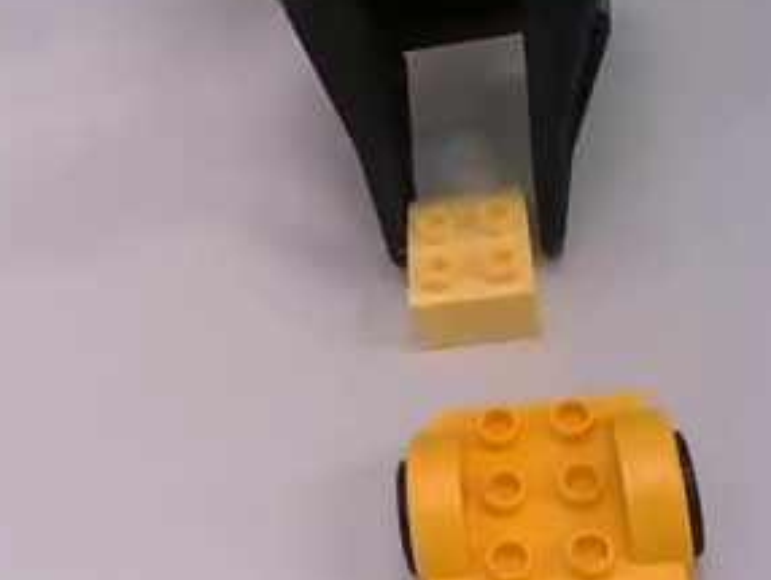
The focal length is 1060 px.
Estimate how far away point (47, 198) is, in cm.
36.5
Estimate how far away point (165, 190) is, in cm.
35.2
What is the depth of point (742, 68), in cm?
31.7
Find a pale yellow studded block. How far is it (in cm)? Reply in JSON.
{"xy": [470, 246], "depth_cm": 27.7}
